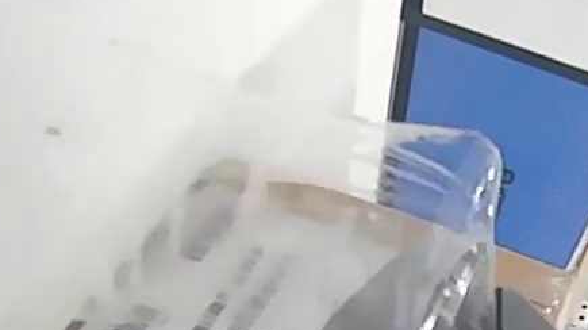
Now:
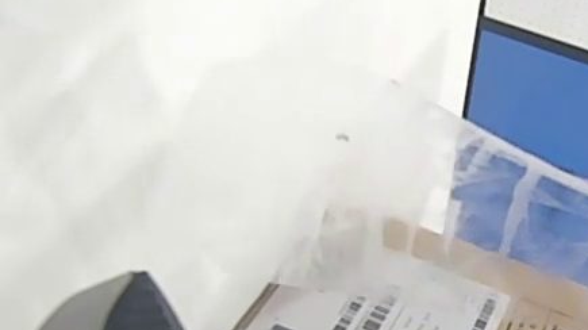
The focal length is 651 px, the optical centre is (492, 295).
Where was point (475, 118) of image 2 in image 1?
[410, 119]
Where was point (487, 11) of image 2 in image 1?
[424, 9]
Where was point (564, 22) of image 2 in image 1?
[502, 21]
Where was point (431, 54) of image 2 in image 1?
[357, 17]
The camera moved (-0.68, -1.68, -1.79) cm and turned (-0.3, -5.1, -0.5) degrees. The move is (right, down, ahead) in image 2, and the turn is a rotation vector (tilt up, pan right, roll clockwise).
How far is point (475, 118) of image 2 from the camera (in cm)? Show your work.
In image 1: (410, 119)
Lens distortion: small
With the camera's turn undone = (410, 119) rotated by (0.3, 5.1, 0.5) degrees = (470, 116)
Disparity in x = 470 - 475 = -5 px, too small to triangulate
Depth by eye ≈ 279.8 cm
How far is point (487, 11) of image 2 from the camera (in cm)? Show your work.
In image 1: (424, 9)
Lens distortion: small
With the camera's turn undone = (424, 9) rotated by (0.3, 5.1, 0.5) degrees = (485, 6)
Disparity in y = 6 - 11 = -5 px, too small to triangulate
Depth by eye ≈ 243.2 cm
